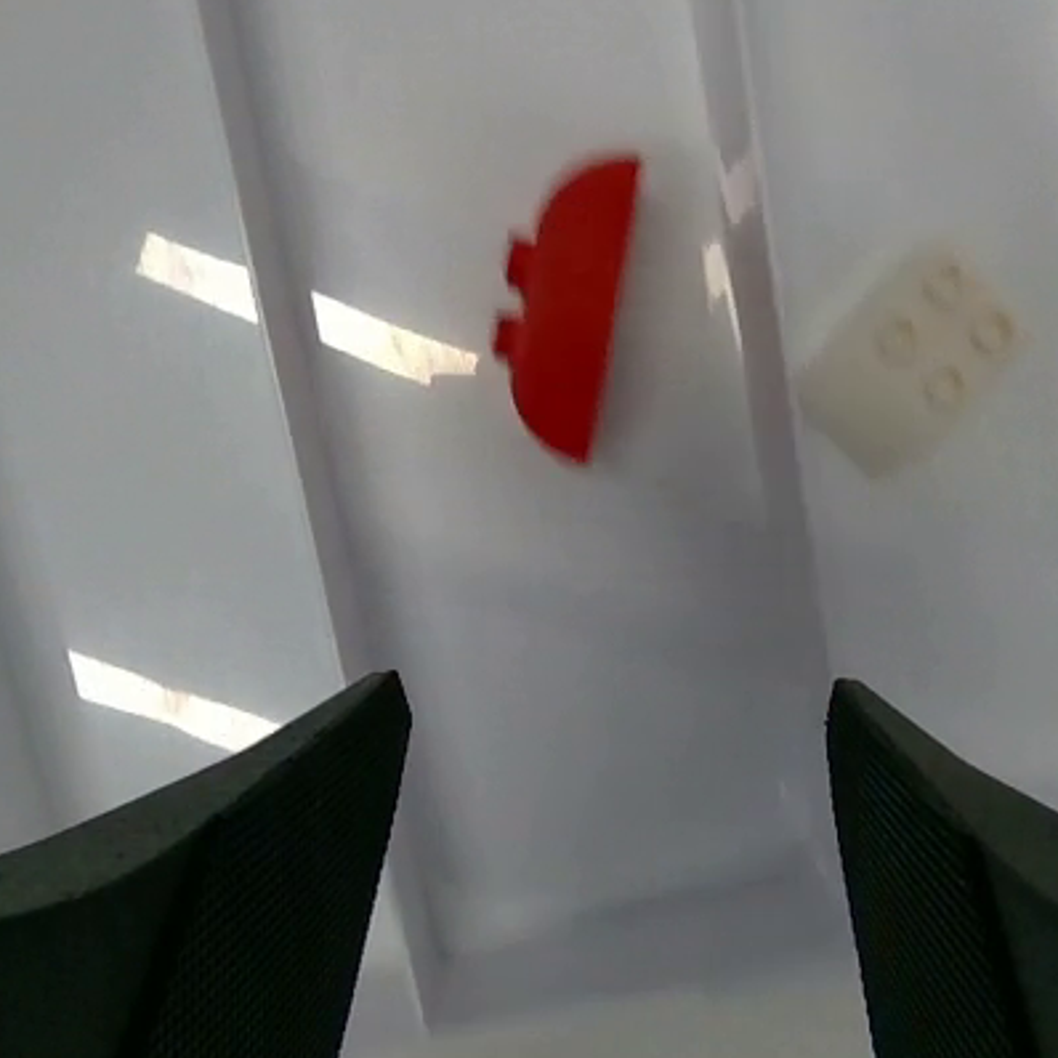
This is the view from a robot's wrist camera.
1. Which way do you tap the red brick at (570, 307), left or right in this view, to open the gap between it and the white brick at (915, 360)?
left
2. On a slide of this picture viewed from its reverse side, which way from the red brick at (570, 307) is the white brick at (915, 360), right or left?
left
